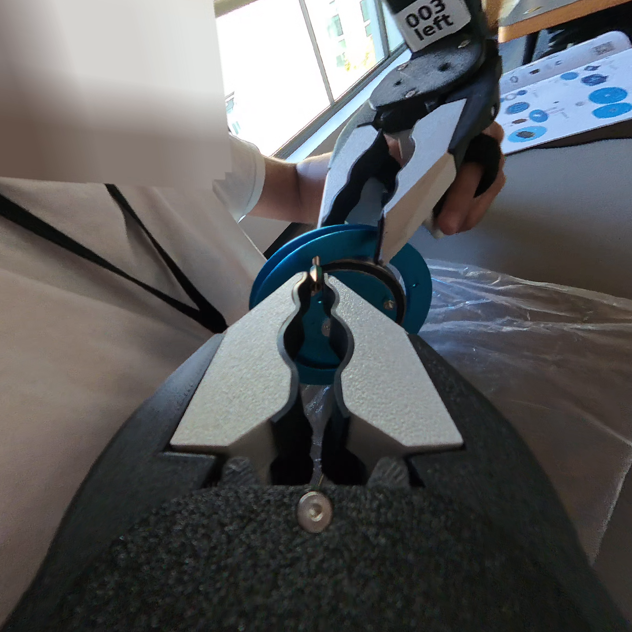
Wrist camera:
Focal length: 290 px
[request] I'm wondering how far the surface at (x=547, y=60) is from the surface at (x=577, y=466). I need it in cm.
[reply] 62.9 cm
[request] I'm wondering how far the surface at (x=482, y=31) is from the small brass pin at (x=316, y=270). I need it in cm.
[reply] 19.1 cm
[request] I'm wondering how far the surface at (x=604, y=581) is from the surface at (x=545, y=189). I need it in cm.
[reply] 30.8 cm
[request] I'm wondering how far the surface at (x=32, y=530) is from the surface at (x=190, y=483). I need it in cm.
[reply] 18.5 cm
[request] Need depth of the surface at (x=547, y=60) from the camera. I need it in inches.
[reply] 18.1 in
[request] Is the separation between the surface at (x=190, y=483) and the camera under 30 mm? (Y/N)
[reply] N
